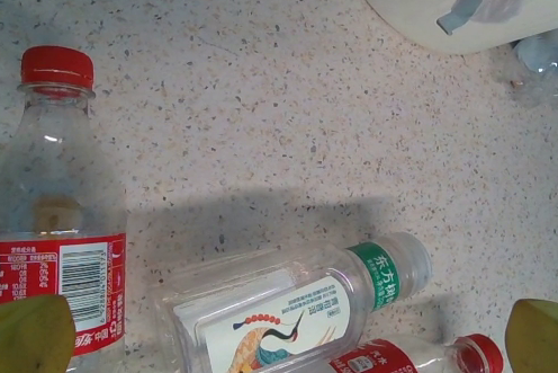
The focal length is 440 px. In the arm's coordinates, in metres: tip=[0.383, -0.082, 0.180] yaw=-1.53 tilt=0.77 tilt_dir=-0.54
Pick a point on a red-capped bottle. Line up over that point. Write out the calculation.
Red-capped bottle: at (52, 230)
Going straight down, the gripper lands at: (148, 262)
Gap right in the image ~ -0.048 m
Gap up in the image ~ 0.019 m
Image right, in the arm's axes = (cos(yaw), sin(yaw)) = (cos(-1.53), sin(-1.53)) = (0.041, -0.999)
Image up, in the arm's axes = (-sin(yaw), cos(yaw)) = (0.999, 0.041)
Move = gap right * image right + gap up * image up = -0.048 * (0.041, -0.999) + 0.019 * (0.999, 0.041) = (0.017, 0.049) m
New position = tip + move = (0.383, -0.082) + (0.017, 0.049) = (0.400, -0.033) m
Length of the move = sqrt(0.017**2 + 0.049**2) = 0.052 m
Lined up before moving (within 0.02 m)? 0.052 >= 0.02, so no
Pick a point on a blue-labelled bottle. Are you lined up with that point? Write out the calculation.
Blue-labelled bottle: at (555, 62)
Going straight down, the gripper lands at: (148, 262)
Gap right in the image ~ 0.296 m
Gap up in the image ~ 0.149 m
Image right, in the arm's axes = (cos(yaw), sin(yaw)) = (cos(-1.53), sin(-1.53)) = (0.041, -0.999)
Image up, in the arm's axes = (-sin(yaw), cos(yaw)) = (0.999, 0.041)
Move = gap right * image right + gap up * image up = 0.296 * (0.041, -0.999) + 0.149 * (0.999, 0.041) = (0.161, -0.290) m
New position = tip + move = (0.383, -0.082) + (0.161, -0.290) = (0.544, -0.372) m
Length of the move = sqrt(0.161**2 + (-0.290)**2) = 0.332 m
Lined up (within 0.02 m)? 0.332 >= 0.02, so no
